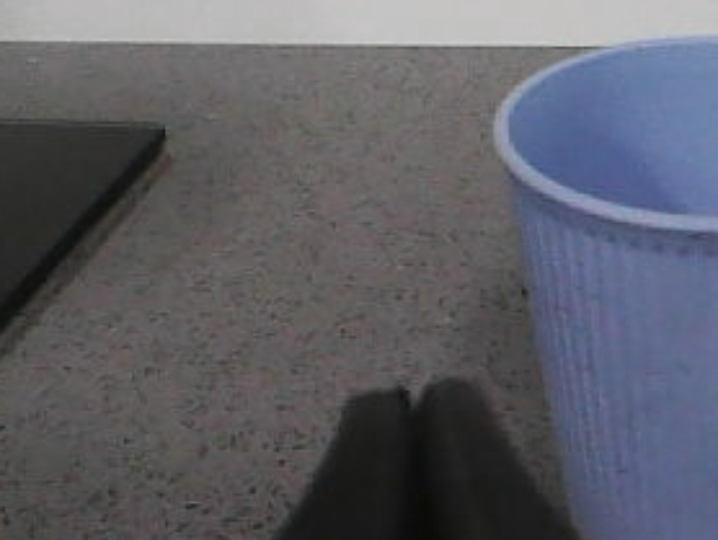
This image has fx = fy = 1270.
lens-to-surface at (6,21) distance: 602 millimeters
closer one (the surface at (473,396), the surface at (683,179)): the surface at (473,396)
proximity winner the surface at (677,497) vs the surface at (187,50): the surface at (677,497)
